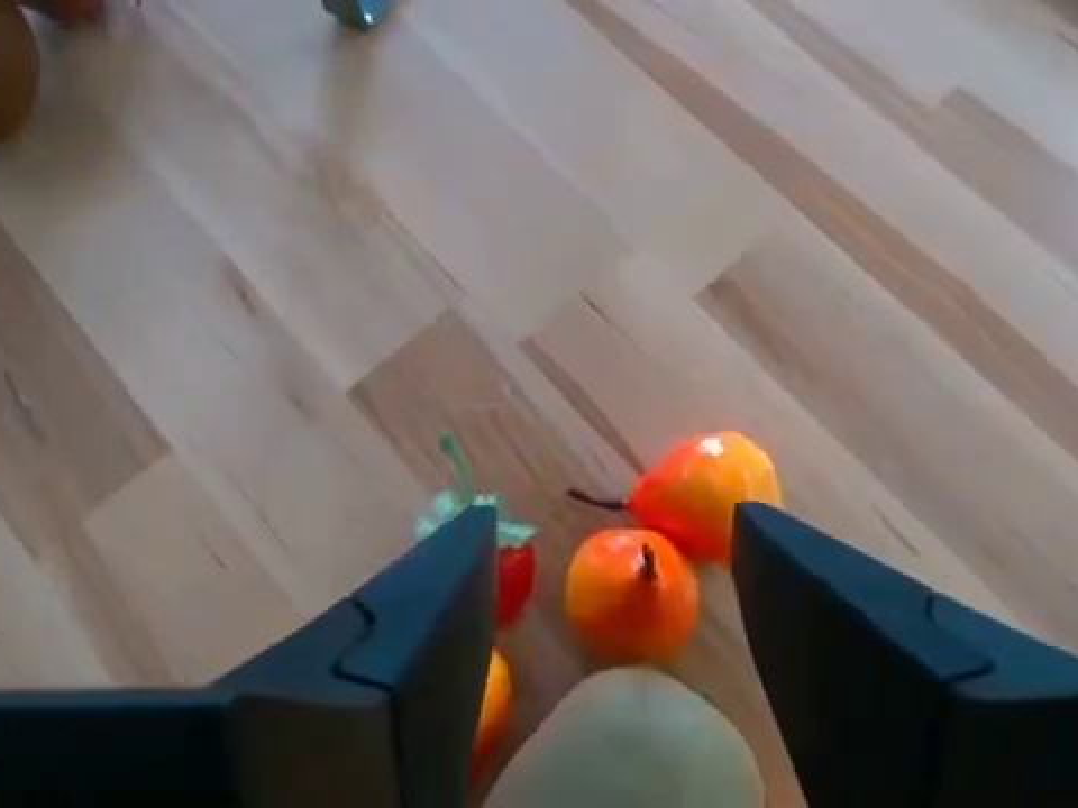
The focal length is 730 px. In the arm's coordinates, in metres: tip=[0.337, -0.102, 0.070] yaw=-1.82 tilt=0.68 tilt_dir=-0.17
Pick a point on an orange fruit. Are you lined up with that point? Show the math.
Orange fruit: pixel (629, 586)
Going straight down, the gripper lands at: (622, 560)
Offset right in the picture ≈ 0.001 m
Offset up in the picture ≈ -0.006 m
Picture right, in the arm's axes = (cos(yaw), sin(yaw)) = (cos(-1.82), sin(-1.82)) = (-0.247, -0.969)
Picture up, in the arm's axes = (-sin(yaw), cos(yaw)) = (0.969, -0.247)
Move = offset right × picture right + offset up × picture up = 0.001 × (-0.247, -0.969) + (-0.006) × (0.969, -0.247) = (-0.006, 0.001) m
New position = tip + move = (0.337, -0.102) + (-0.006, 0.001) = (0.331, -0.101) m
Length of the move = √((-0.006)² + 0.001²) = 0.006 m
Lined up (within 0.02 m)? 0.006 < 0.02, so yes
